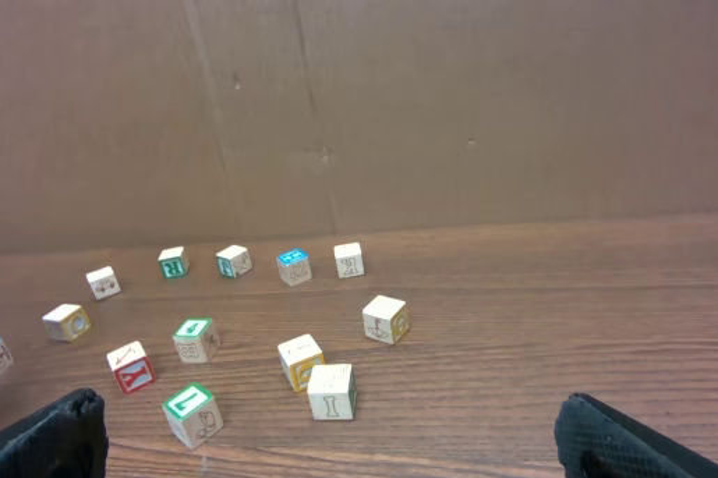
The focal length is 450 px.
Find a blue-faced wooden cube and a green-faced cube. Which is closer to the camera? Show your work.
Blue-faced wooden cube: at (294, 269), depth ≈ 52.8 cm
Green-faced cube: at (193, 409), depth ≈ 32.8 cm
Comparison: 32.8 < 52.8
Answer: green-faced cube
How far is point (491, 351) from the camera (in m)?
0.379
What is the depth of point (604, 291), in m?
0.429
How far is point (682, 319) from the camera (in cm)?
37.5
